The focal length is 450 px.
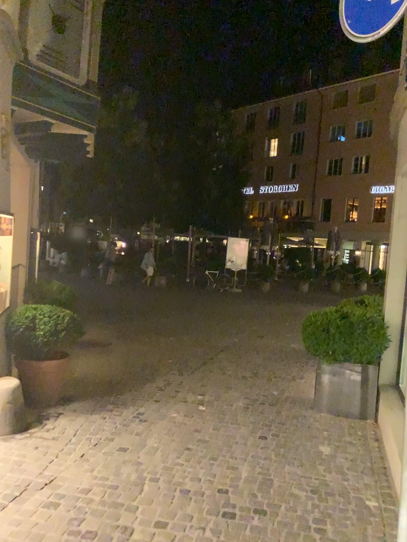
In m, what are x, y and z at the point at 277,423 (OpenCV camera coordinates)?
(0.72, 1.53, 4.36)

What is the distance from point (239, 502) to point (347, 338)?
2.27m

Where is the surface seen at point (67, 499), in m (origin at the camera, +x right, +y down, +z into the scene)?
(-0.85, 1.48, 2.85)

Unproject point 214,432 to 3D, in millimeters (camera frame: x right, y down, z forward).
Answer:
(102, 1501, 4066)

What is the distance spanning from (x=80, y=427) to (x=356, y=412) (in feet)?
9.09

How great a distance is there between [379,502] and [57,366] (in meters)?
3.10

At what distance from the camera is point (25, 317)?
4.41 metres

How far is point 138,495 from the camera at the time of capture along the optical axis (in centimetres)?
295

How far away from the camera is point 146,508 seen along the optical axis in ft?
9.21

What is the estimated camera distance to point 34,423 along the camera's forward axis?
408 cm

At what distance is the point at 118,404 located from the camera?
466 centimetres

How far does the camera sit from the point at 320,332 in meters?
4.92

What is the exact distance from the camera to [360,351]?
455 centimetres

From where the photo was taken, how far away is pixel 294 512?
286 centimetres

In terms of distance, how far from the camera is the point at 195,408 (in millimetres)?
4633
